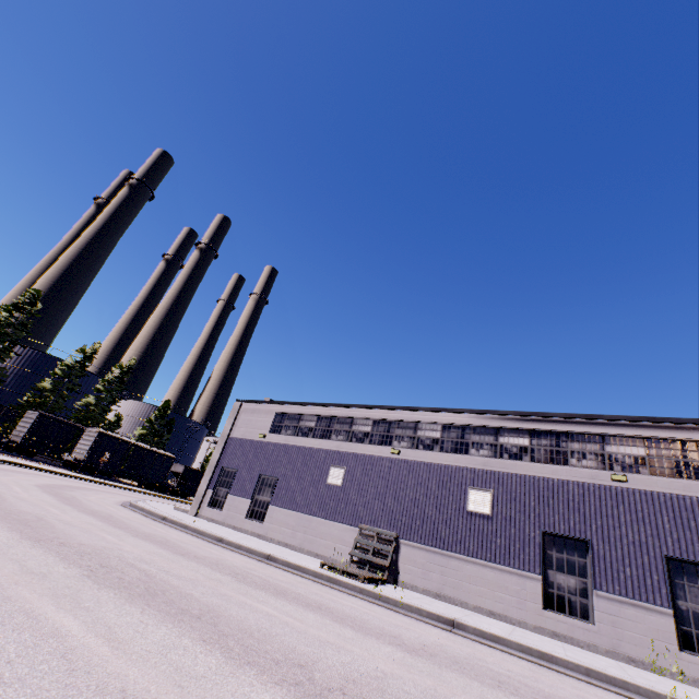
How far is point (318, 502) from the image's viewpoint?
18.3 metres

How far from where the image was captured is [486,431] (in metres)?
16.2

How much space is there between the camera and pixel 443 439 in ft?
55.7

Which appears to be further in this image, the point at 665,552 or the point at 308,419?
the point at 308,419

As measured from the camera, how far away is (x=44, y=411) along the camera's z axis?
4350 centimetres

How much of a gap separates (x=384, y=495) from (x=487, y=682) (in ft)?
35.7

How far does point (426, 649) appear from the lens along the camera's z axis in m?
7.08

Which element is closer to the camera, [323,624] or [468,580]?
[323,624]

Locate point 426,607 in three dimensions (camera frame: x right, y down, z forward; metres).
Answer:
(2.32, 7.78, 10.52)

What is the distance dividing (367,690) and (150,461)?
50440 millimetres

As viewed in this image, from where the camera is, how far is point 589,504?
12.9 metres

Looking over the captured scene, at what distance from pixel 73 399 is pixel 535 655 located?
62135 mm

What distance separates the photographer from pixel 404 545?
15.3 metres

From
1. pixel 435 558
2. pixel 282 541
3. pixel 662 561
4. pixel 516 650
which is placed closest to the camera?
pixel 516 650

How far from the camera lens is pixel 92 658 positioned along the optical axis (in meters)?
3.37

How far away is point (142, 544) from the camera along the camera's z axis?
9820 mm

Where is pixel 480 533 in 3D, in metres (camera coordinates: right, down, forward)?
(5.28, 7.44, 14.13)

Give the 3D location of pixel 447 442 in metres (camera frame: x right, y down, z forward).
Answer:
(4.71, 4.50, 16.83)

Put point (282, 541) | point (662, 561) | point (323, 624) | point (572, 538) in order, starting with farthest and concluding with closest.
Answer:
point (282, 541) → point (572, 538) → point (662, 561) → point (323, 624)

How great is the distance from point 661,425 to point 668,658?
7.22m

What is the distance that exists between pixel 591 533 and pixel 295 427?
50.6 feet

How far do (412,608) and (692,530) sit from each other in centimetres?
949

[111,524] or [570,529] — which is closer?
[111,524]
